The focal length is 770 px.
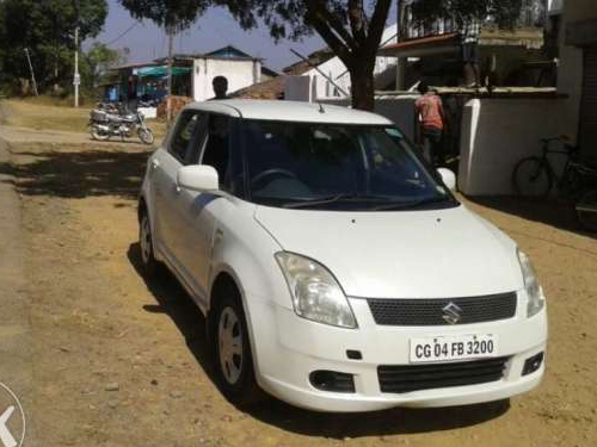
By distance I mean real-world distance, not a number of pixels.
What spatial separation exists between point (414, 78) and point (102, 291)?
1930 centimetres

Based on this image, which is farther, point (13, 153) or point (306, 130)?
point (13, 153)

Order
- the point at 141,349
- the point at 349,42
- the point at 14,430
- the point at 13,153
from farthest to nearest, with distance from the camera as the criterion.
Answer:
the point at 13,153
the point at 349,42
the point at 141,349
the point at 14,430

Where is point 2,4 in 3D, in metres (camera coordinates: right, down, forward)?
(-24.08, -17.90, 61.78)

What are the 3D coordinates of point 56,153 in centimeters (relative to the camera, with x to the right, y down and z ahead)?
(-567, -165, 1784)

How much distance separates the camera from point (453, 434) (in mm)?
4005

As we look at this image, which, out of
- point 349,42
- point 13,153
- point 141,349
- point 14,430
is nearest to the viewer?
point 14,430

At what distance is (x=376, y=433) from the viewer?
396cm

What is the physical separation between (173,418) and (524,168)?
9261mm

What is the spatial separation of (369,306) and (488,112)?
349 inches

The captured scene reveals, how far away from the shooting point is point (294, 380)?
371 centimetres

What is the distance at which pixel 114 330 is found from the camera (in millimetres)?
5274

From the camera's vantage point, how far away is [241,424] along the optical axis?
13.0ft

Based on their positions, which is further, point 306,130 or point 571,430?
point 306,130

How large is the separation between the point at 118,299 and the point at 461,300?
3165 millimetres

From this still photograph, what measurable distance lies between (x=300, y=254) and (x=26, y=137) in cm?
1967

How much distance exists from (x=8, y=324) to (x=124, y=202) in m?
6.08

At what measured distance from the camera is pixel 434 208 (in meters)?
4.79

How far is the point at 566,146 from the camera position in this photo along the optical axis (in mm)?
11129

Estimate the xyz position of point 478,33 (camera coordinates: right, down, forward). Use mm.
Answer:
(4432, -4687, 19076)

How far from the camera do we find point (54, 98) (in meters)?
55.9

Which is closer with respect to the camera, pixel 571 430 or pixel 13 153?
pixel 571 430

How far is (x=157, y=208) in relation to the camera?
20.3 ft
